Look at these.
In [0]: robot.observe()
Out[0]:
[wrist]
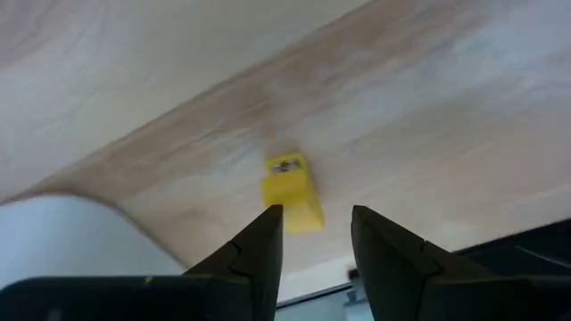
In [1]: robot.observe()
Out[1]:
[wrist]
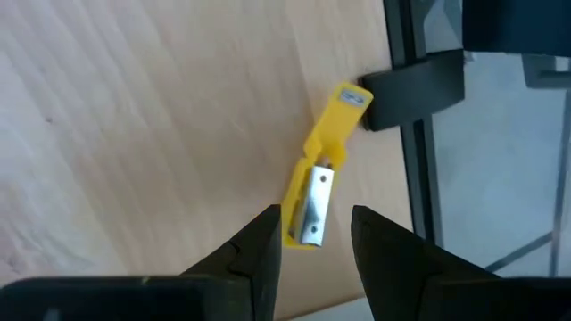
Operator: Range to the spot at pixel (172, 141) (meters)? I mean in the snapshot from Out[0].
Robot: 0.11 m
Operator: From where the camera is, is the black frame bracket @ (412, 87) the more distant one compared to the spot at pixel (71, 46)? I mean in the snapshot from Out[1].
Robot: yes
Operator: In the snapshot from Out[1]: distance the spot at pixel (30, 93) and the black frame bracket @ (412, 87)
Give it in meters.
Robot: 0.15 m
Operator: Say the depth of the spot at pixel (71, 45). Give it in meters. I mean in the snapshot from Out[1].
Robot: 0.10 m
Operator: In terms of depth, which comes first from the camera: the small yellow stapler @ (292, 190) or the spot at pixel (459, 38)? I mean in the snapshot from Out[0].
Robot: the spot at pixel (459, 38)
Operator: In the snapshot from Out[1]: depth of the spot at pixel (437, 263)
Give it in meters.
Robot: 0.06 m
